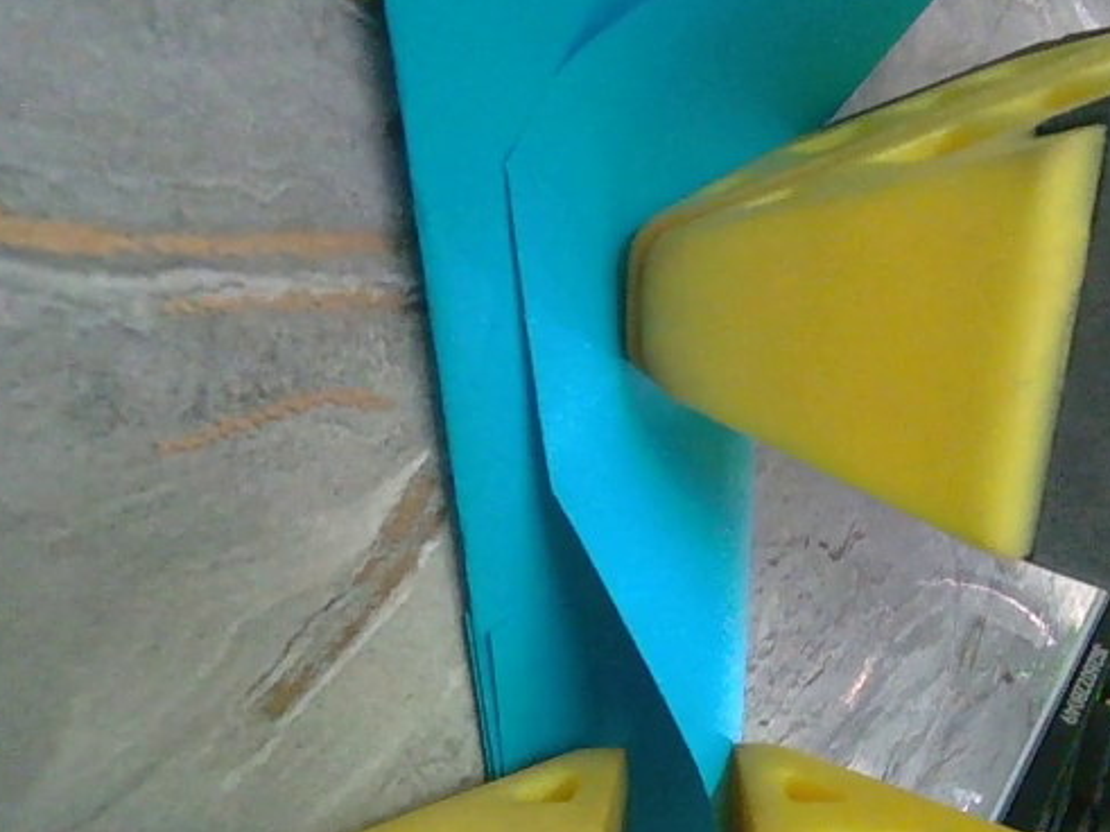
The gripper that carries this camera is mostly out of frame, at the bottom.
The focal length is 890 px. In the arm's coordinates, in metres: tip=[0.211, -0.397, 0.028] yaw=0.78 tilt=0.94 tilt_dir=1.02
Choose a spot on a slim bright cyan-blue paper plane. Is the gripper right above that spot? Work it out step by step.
Slim bright cyan-blue paper plane: at (595, 64)
Going straight down, the gripper lands at: (676, 793)
Gap right in the picture ≈ -0.001 m
Gap up in the picture ≈ 0.071 m
Picture right, in the arm's axes = (cos(yaw), sin(yaw)) = (cos(0.78), sin(0.78)) = (0.711, 0.703)
Picture up, in the arm's axes = (-sin(yaw), cos(yaw)) = (-0.703, 0.711)
Move = gap right × picture right + gap up × picture up = -0.001 × (0.711, 0.703) + 0.071 × (-0.703, 0.711) = (-0.051, 0.050) m
Goal = tip + move = (0.211, -0.397) + (-0.051, 0.050) = (0.160, -0.347) m
Length of the move = √((-0.051)² + 0.050²) = 0.071 m
Lined up (within 0.02 m)? 0.071 ≥ 0.02, so no
